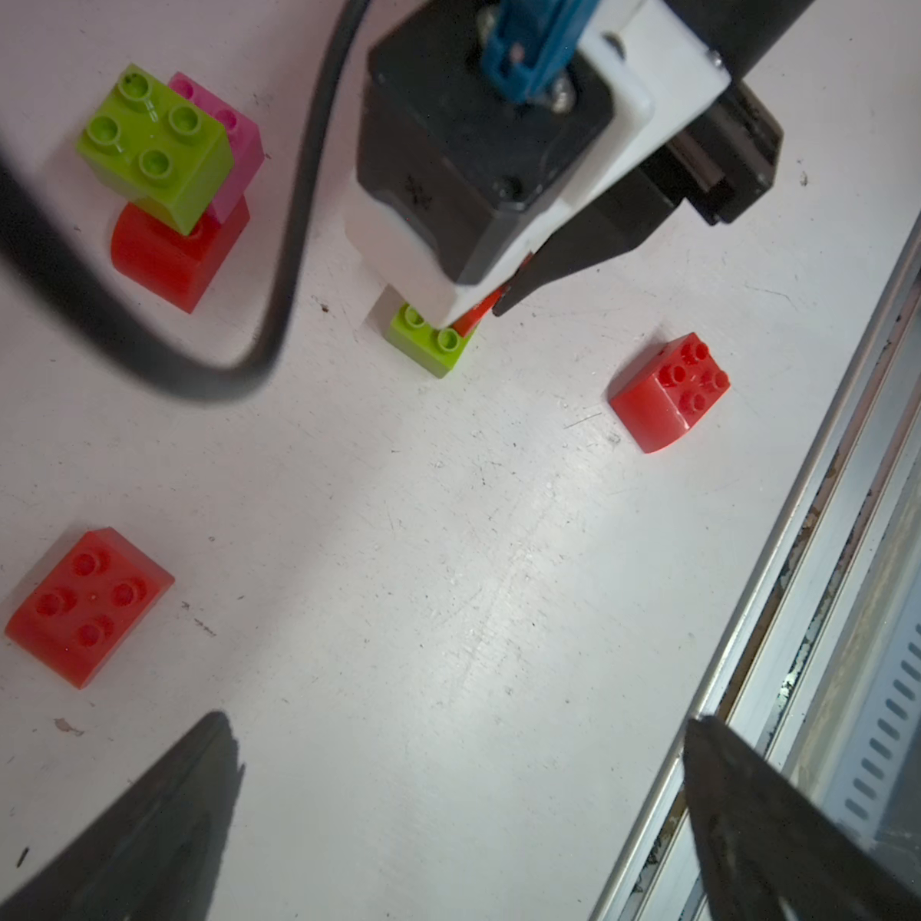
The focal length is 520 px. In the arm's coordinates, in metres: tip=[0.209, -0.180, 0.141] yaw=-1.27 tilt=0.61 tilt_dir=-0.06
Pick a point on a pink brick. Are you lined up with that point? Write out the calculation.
Pink brick: pixel (244, 136)
Spot straight below the gripper: (380, 612)
Error right in the picture ≈ -0.054 m
Error up in the picture ≈ 0.166 m
Picture right, in the arm's axes = (cos(yaw), sin(yaw)) = (cos(-1.27), sin(-1.27)) = (0.296, -0.955)
Picture up, in the arm's axes = (-sin(yaw), cos(yaw)) = (0.955, 0.296)
Move = error right * picture right + error up * picture up = -0.054 * (0.296, -0.955) + 0.166 * (0.955, 0.296) = (0.143, 0.101) m
Goal = tip + move = (0.209, -0.180) + (0.143, 0.101) = (0.352, -0.079) m
Distance to move = sqrt(0.143^2 + 0.101^2) = 0.175 m
Lined up (within 0.02 m)? 0.175 >= 0.02, so no
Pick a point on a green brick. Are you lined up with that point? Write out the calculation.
Green brick: pixel (156, 151)
Spot straight below the gripper: (380, 612)
Error right in the picture ≈ -0.076 m
Error up in the picture ≈ 0.143 m
Picture right, in the arm's axes = (cos(yaw), sin(yaw)) = (cos(-1.27), sin(-1.27)) = (0.296, -0.955)
Picture up, in the arm's axes = (-sin(yaw), cos(yaw)) = (0.955, 0.296)
Move = error right * picture right + error up * picture up = -0.076 * (0.296, -0.955) + 0.143 * (0.955, 0.296) = (0.114, 0.115) m
Goal = tip + move = (0.209, -0.180) + (0.114, 0.115) = (0.323, -0.065) m
Distance to move = sqrt(0.114^2 + 0.115^2) = 0.162 m
Lined up (within 0.02 m)? 0.162 >= 0.02, so no
